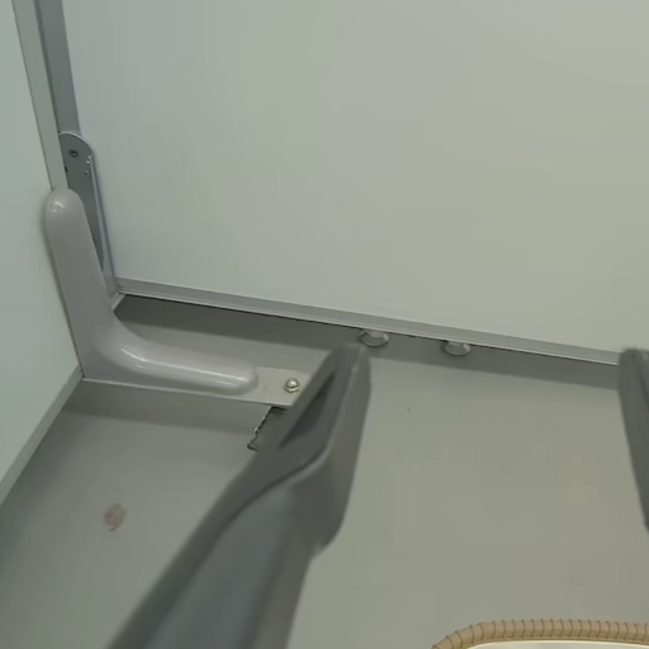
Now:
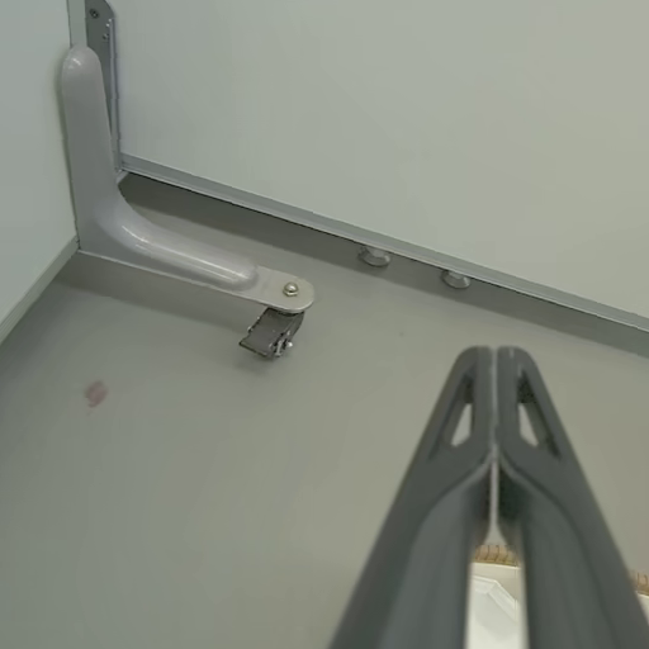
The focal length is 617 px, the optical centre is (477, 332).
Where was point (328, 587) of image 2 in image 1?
out of view
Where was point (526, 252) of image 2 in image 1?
[518, 312]
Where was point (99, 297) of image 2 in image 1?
[109, 420]
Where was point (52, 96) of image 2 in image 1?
[38, 238]
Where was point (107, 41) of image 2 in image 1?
[88, 177]
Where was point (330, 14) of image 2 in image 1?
[293, 121]
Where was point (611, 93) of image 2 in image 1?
[572, 150]
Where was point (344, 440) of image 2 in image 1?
[363, 527]
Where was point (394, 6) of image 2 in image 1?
[353, 105]
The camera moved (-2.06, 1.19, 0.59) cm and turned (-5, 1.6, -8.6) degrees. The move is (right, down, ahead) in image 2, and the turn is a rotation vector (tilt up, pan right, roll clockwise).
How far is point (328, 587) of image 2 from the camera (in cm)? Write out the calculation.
Match in image 1: out of view, so can't triangulate
Depth by eye ≈ 49.7 cm
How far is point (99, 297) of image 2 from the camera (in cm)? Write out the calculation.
Match in image 1: (109, 420)
Lens distortion: small
With the camera's turn undone = (109, 420) rotated by (5, -1.6, 8.6) degrees = (82, 309)
Disparity in x = 82 − 99 = -17 px
Pixels from centre = 82 − 477 = -395 px
Depth = (focal length × move right − pixels from centre × move ahead) / disparity = (617 × (-2.06) − (-395) × 0.59) / (-17) = (-1271.02 − (-233.05)) / (-17) = -1037.97 / (-17) = 61.1 cm
